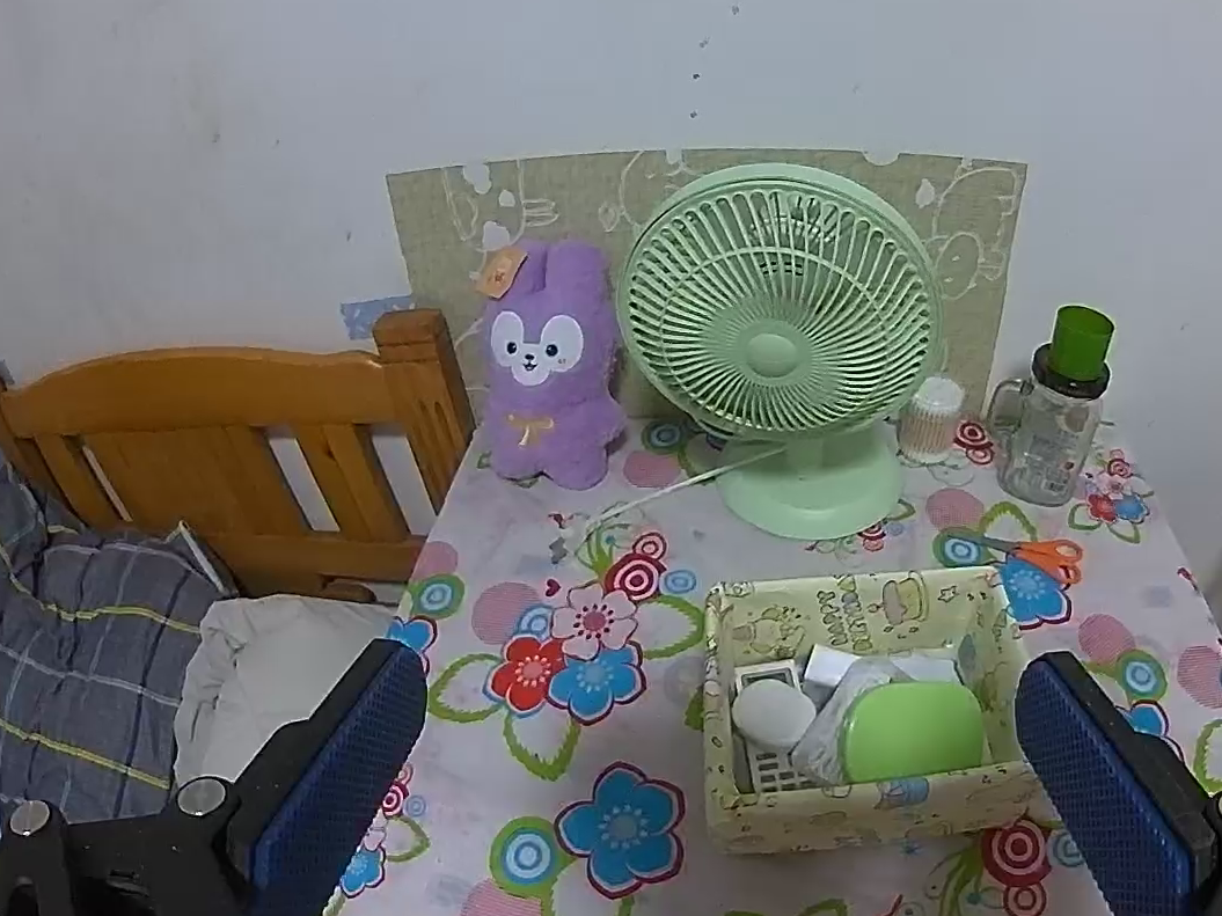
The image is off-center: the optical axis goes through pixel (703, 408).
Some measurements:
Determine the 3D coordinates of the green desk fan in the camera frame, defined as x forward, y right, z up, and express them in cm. (42.3, 3.5, 8.9)
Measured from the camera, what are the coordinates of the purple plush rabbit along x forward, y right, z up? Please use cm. (61.6, -14.9, 10.0)
